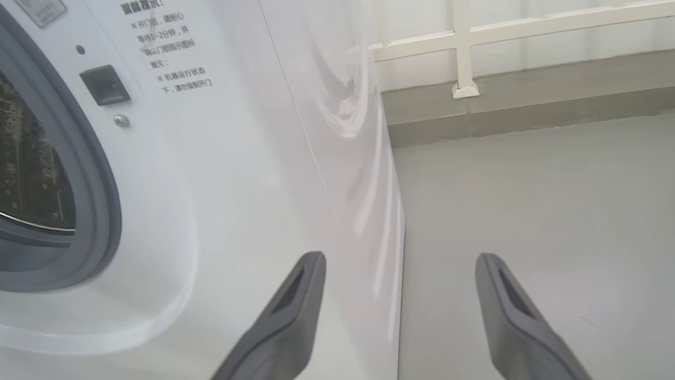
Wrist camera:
In this image, the depth of the white railing at pixel (x=590, y=18) is roughly 96.0 cm.
Along the camera's viewing axis, the spot at (x=194, y=202) is 27.1 cm out.
Relative to the camera, the spot at (x=594, y=51) sits at a depth of 111.4 cm.
Along the camera's viewing axis, the spot at (x=93, y=131) is 27.9 cm out.
Straight-line distance, the spot at (x=93, y=131) to the white railing at pixel (x=590, y=18): 114.3 cm.
Of the spot at (x=377, y=316) and the spot at (x=626, y=290), the more distant from the viewpoint is the spot at (x=626, y=290).
The camera depth at the spot at (x=526, y=7) is 102.9 cm.
